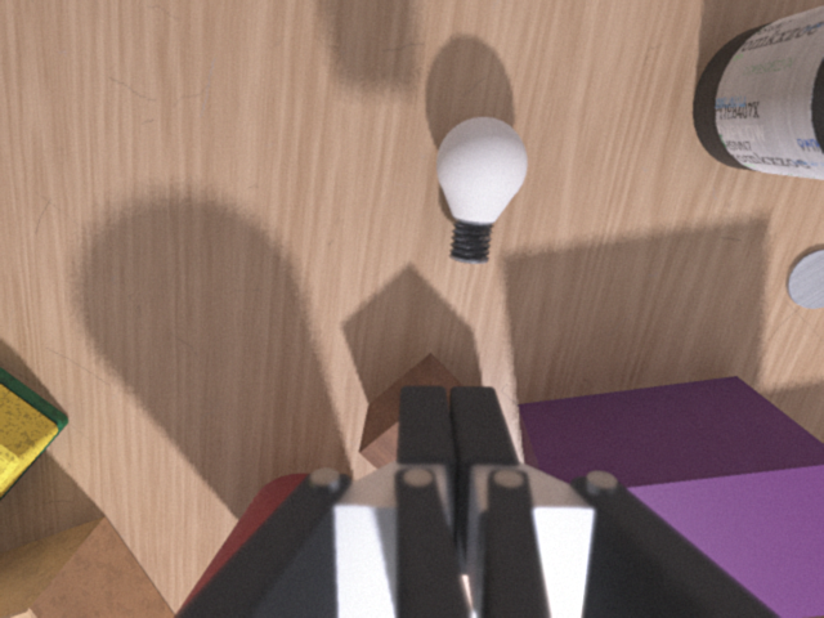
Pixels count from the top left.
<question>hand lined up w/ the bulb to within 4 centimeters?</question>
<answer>No.</answer>
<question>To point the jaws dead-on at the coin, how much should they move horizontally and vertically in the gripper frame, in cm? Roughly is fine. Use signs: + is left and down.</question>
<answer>-13, -2</answer>
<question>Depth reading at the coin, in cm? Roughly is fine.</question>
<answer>19</answer>
